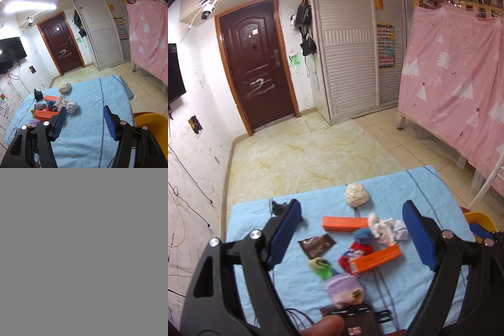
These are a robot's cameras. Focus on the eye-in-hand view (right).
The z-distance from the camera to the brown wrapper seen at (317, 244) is 287 millimetres.
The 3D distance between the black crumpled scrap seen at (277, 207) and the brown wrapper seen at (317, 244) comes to 118 millimetres.
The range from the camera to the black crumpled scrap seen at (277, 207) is 326 millimetres.
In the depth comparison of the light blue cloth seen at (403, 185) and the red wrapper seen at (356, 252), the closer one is the red wrapper.
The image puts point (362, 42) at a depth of 1468 millimetres.
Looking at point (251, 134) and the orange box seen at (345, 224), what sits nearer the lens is the orange box seen at (345, 224).
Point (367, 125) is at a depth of 1982 millimetres.
